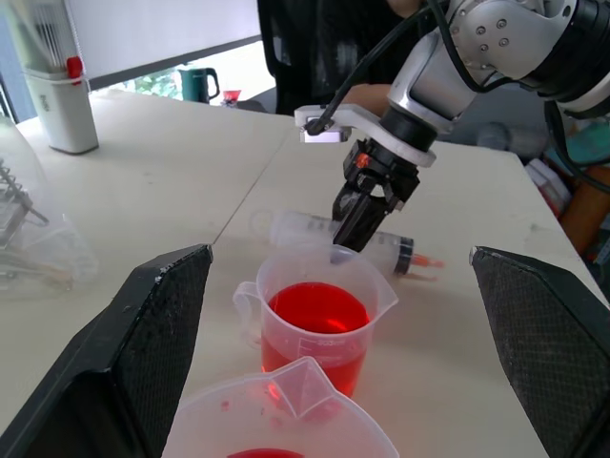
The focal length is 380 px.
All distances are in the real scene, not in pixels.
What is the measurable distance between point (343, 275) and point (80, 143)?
425 millimetres

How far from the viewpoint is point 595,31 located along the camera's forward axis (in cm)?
22.6

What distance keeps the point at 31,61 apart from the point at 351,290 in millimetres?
463

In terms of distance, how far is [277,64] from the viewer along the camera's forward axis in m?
1.07

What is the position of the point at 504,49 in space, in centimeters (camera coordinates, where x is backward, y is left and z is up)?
(-23.8, -12.9, 11.7)

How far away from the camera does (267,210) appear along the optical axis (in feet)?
1.42

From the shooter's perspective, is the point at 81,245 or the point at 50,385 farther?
the point at 81,245

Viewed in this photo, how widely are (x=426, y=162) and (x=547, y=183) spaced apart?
4.156 ft

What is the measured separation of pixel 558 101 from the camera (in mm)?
263

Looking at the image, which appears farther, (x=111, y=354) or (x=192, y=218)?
(x=192, y=218)

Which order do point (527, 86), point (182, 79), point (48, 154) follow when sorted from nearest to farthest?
point (527, 86)
point (48, 154)
point (182, 79)

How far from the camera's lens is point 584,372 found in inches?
2.42

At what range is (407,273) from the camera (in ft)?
1.18

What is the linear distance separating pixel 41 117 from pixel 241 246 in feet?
1.09

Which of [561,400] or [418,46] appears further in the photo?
[418,46]

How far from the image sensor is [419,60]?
0.867 ft

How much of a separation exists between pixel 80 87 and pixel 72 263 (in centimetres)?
26.3

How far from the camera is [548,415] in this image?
69mm

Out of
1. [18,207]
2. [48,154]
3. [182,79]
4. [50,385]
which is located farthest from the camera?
[182,79]

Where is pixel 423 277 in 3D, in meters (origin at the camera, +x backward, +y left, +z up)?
(-0.358, -0.115, -0.044)

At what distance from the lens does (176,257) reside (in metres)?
0.09

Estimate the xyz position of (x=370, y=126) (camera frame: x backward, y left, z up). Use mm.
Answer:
(-286, -51, 80)

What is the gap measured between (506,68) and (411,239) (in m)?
0.16
